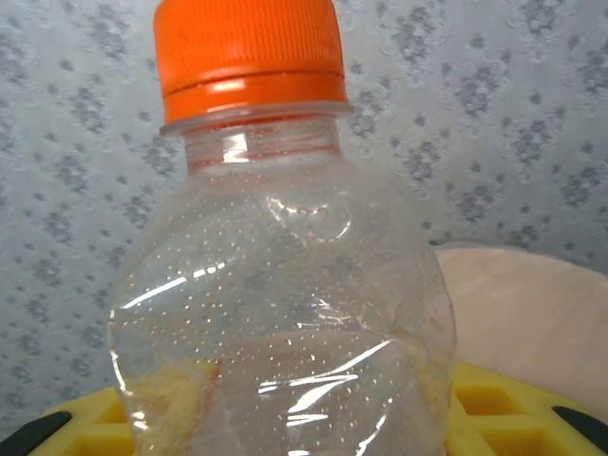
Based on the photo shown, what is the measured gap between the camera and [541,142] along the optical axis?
0.40 meters

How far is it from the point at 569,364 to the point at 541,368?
3.1 centimetres

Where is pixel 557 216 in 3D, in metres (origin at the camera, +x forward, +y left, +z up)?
(0.440, -0.301, 0.015)

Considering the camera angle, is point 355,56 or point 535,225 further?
point 535,225

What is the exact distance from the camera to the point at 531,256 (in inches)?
13.10

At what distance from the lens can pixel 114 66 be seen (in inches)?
14.84

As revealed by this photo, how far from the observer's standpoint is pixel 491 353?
38.9cm

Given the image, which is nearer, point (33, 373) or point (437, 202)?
point (437, 202)

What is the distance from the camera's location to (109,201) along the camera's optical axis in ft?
1.50

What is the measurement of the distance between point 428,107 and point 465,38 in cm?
6.9

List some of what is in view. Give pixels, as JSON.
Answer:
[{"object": "orange-capped bottle", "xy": [286, 286]}]

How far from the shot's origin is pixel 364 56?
0.36 metres

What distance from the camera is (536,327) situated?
353 mm

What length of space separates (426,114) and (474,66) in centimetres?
6.2

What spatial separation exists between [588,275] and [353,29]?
0.30m

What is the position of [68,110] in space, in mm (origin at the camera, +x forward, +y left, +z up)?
(402, 259, 129)

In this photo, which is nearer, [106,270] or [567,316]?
[567,316]

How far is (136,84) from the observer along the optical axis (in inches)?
15.16
